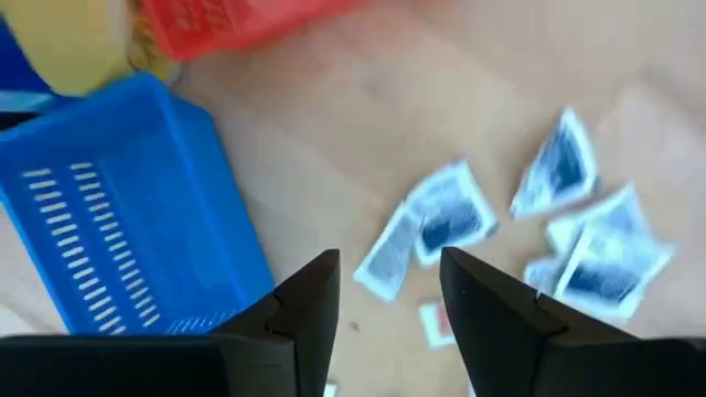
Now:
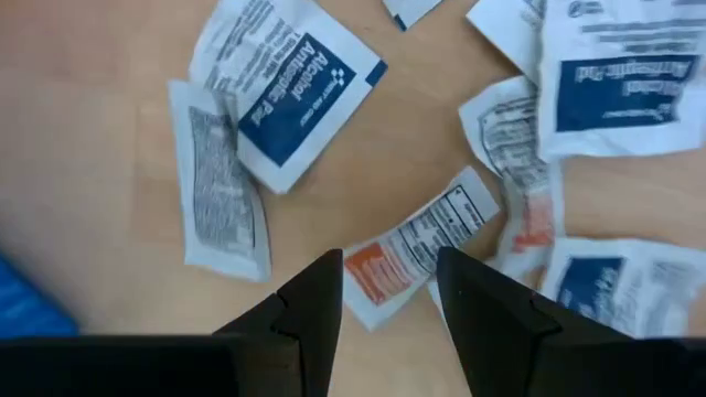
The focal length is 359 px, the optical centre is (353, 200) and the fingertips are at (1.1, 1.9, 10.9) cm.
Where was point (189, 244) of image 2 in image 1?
[360, 268]
